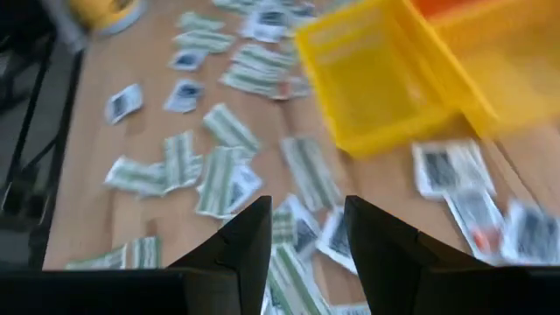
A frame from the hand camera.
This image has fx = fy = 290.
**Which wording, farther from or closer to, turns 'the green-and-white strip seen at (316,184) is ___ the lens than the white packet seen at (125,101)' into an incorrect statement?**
farther from

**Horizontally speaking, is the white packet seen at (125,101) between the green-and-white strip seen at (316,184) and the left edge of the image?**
yes

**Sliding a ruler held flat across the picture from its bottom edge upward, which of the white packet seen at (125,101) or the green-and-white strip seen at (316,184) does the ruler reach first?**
the green-and-white strip

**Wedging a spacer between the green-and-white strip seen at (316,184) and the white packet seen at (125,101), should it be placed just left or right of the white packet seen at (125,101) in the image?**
right

